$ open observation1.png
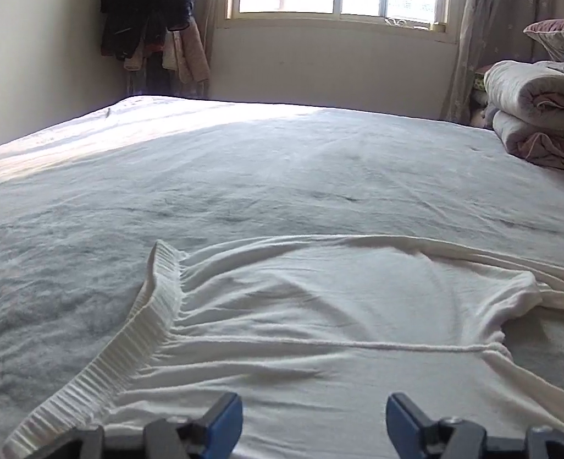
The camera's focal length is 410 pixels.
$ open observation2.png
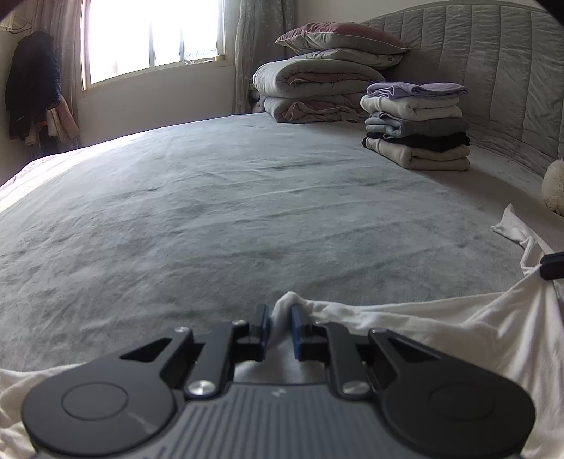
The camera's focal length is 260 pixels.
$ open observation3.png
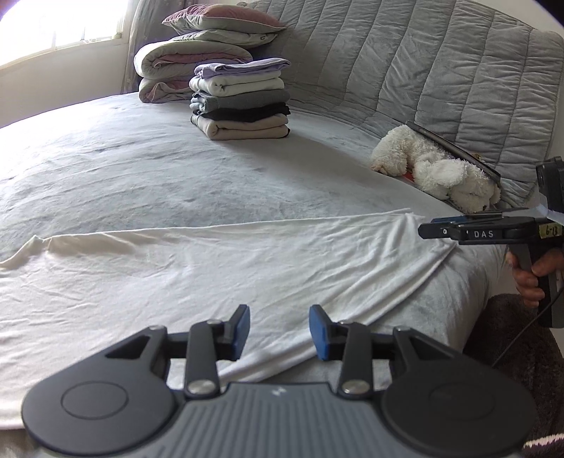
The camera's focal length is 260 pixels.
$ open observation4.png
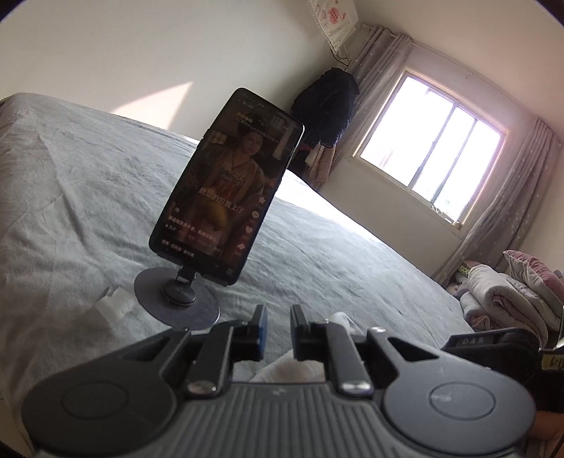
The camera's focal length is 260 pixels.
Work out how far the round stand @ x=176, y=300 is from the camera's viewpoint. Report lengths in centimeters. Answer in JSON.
{"result_cm": 22.8}

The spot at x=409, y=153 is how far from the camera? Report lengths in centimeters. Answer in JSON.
{"result_cm": 250.4}

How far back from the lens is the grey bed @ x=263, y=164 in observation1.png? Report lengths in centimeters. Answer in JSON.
{"result_cm": 68.4}

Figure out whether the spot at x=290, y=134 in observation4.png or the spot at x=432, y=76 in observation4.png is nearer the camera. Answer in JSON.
{"result": "spot at x=290, y=134 in observation4.png"}

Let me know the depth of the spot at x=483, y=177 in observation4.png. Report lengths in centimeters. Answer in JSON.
{"result_cm": 210.6}

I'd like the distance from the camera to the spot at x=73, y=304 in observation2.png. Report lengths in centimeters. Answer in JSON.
{"result_cm": 16.8}

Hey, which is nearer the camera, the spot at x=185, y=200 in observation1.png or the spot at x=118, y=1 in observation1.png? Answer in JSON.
{"result": "spot at x=185, y=200 in observation1.png"}

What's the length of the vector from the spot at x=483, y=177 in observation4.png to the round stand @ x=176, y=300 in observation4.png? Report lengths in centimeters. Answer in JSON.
{"result_cm": 306.1}

